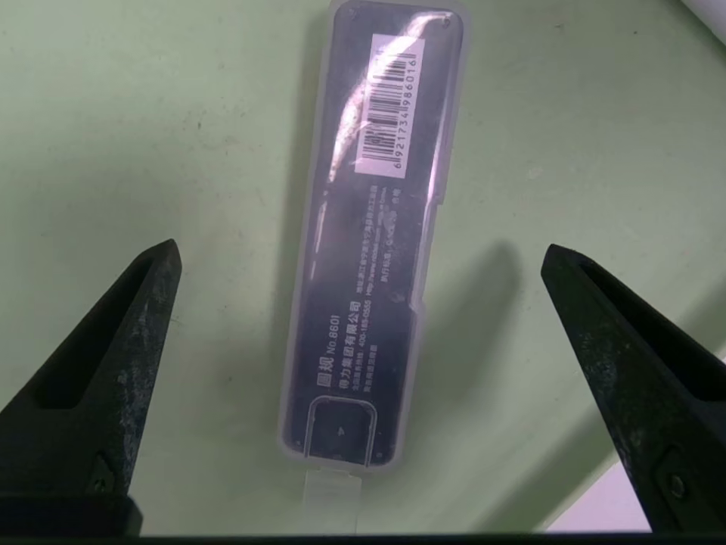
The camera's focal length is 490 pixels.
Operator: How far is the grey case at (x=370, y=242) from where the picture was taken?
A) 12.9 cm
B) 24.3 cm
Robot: A
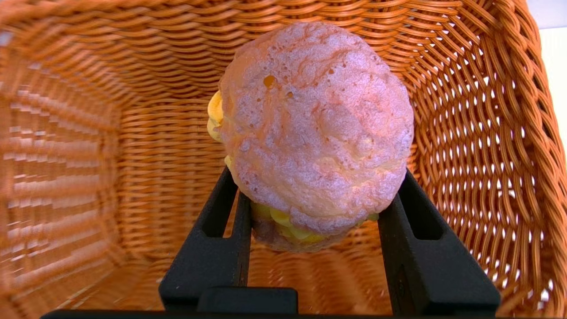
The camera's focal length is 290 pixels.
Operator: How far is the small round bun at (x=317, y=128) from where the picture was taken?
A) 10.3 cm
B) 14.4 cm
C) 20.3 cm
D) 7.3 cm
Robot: D
